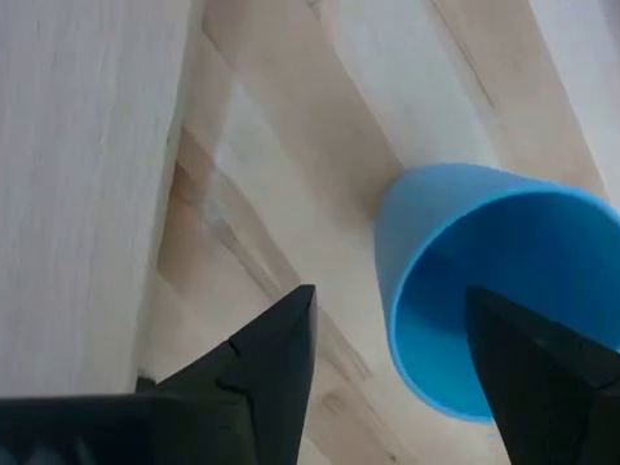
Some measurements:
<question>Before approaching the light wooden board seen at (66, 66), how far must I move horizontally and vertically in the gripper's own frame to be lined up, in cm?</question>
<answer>left by 10.9, up by 5.8</answer>
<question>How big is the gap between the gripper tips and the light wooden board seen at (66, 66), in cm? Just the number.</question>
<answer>13.4</answer>
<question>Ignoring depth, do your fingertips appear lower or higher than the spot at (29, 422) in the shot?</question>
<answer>higher</answer>
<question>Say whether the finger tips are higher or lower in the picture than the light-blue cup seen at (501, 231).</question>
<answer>lower</answer>
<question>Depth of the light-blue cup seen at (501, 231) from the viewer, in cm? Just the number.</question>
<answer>20.0</answer>
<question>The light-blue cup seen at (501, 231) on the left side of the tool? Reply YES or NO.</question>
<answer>NO</answer>
